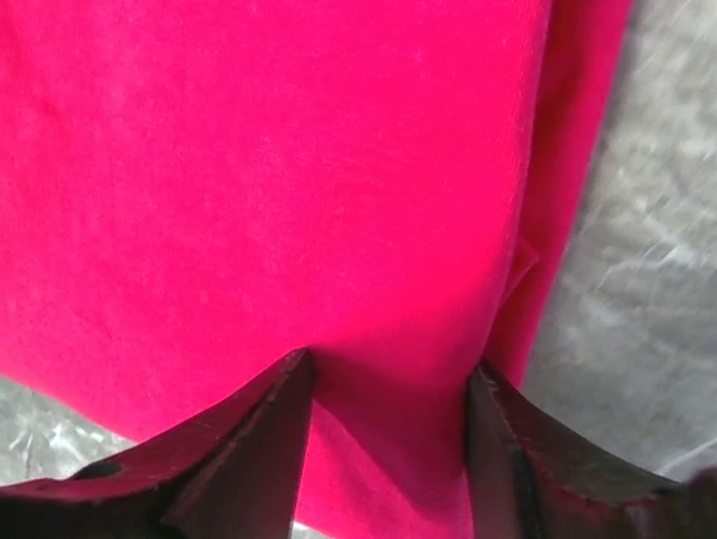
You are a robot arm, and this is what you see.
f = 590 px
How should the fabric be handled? Pinch an edge and lift gently.
Check whether pixel (87,102) lies at a greater depth than pixel (442,102). Yes.
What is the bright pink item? It is a piece of folded fabric, possibly a garment.
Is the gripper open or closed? The gripper is open, with a gap between its two fingers.
Estimate the distance from the camera to pixel (86,77). Approx. 16 centimetres.
